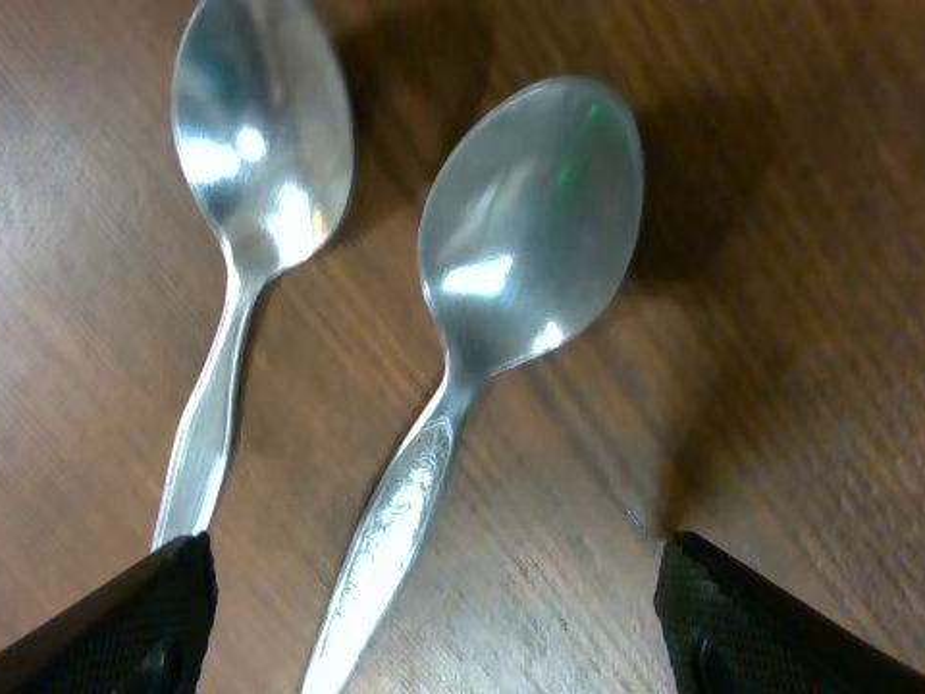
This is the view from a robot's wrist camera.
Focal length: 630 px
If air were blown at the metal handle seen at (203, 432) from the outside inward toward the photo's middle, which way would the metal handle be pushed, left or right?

right

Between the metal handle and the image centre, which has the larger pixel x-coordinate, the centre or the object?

the centre

